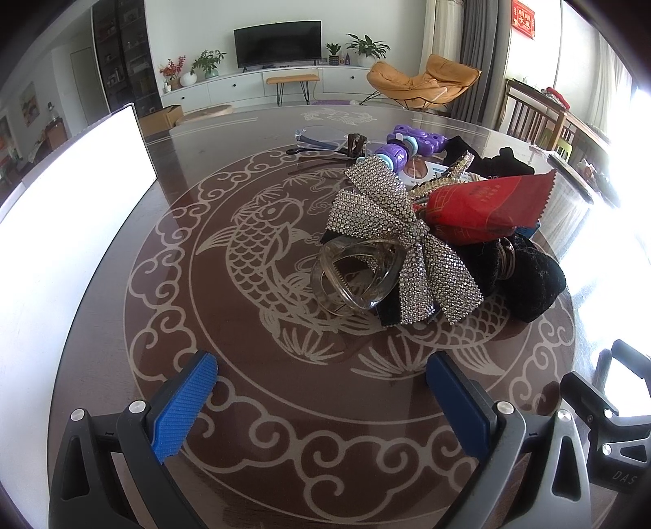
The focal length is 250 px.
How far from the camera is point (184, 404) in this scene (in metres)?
0.07

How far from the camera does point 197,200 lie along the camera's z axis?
0.19 meters

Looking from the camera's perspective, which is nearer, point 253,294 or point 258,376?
point 258,376

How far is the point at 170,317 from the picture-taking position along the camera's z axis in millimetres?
127

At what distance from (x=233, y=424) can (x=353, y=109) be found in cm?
45.4

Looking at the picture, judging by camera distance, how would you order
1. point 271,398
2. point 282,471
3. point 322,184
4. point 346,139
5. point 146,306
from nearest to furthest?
1. point 282,471
2. point 271,398
3. point 146,306
4. point 322,184
5. point 346,139

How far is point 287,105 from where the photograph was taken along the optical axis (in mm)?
1954

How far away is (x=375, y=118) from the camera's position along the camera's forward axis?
32.2cm

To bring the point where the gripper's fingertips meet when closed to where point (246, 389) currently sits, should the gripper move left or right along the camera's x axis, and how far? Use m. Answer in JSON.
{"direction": "left", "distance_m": 0.033}

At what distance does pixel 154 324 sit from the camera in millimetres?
123

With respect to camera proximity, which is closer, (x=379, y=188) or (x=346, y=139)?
(x=379, y=188)

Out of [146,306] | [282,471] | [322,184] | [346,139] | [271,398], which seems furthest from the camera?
[346,139]

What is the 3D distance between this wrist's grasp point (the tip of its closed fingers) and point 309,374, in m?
0.02

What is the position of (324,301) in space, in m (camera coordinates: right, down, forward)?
(0.003, 0.010, 0.132)

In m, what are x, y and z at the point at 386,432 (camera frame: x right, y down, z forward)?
(0.030, 0.066, 0.093)

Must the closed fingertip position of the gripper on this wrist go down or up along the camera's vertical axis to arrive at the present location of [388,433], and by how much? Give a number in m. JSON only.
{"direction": "down", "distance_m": 0.031}

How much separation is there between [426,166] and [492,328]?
0.437 ft

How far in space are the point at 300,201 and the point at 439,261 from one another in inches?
4.83

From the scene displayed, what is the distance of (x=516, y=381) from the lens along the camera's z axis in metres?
0.10

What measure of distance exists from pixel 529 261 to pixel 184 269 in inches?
8.26

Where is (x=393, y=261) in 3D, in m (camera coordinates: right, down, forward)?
(0.032, -0.009, 0.103)

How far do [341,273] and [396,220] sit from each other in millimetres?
56

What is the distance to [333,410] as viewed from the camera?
100mm

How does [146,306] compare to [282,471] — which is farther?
[146,306]

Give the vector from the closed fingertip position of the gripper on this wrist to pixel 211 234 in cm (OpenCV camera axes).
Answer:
(-7.7, -7.0, 3.6)

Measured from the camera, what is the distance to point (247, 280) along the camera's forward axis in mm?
142

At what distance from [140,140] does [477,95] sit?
2566 millimetres
